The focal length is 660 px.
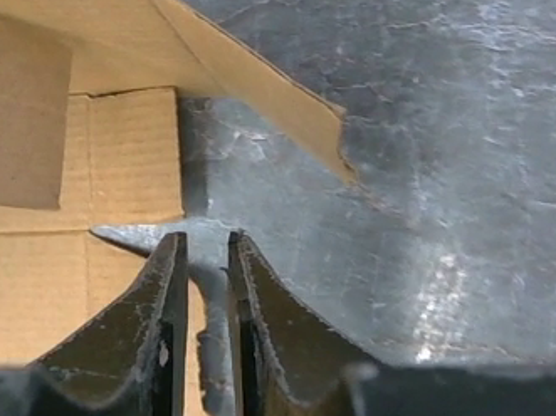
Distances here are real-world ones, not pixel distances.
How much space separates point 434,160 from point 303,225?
4.7 centimetres

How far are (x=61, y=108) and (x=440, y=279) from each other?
12.8 centimetres

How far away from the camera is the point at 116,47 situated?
17.3 centimetres

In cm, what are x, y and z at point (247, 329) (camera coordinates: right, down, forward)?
(-0.4, 1.7, 9.4)

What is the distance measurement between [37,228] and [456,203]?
0.14 m

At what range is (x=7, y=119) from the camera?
0.15 metres

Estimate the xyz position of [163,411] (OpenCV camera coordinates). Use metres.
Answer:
(-0.015, 0.027, 0.089)

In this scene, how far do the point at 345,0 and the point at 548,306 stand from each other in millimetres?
115

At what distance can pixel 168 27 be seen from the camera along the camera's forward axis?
154 millimetres

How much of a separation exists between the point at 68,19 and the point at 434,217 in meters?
0.13

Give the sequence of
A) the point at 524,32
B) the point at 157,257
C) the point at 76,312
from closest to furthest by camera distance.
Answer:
1. the point at 157,257
2. the point at 524,32
3. the point at 76,312

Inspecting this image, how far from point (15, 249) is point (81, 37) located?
0.10 m

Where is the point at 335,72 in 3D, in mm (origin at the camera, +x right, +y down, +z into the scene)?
(18, -44, 216)

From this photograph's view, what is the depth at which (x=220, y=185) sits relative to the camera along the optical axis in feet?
0.73

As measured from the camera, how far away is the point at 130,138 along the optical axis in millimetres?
220

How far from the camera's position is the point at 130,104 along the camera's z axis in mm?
218

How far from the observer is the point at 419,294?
216mm

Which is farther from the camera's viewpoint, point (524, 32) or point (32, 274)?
point (32, 274)

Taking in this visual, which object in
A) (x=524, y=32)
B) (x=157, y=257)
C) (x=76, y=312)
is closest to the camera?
(x=157, y=257)

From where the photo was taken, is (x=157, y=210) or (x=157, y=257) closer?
(x=157, y=257)

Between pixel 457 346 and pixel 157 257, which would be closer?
pixel 157 257

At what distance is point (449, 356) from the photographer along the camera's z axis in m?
0.22

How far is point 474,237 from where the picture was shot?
0.699ft
